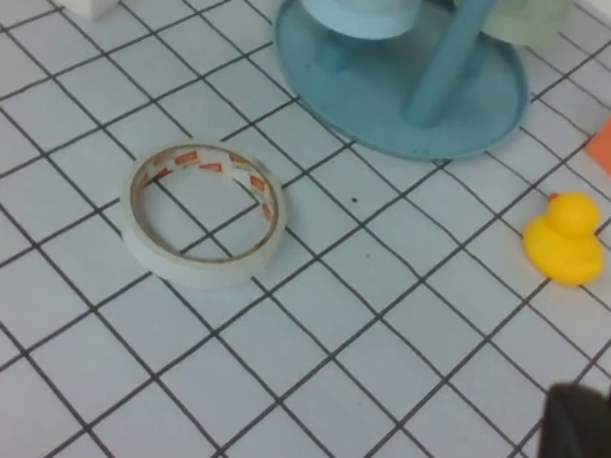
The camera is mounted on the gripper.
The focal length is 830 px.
the spot at <222, 391> distance from viewpoint: 0.41 meters
distance between the spot at <222, 391> and the spot at <387, 25>: 0.24 meters
range to the spot at <332, 319>: 0.46 meters
the spot at <387, 25> range from camera: 0.51 meters
Distance (the spot at <176, 102>, the spot at <63, 127>): 0.07 meters
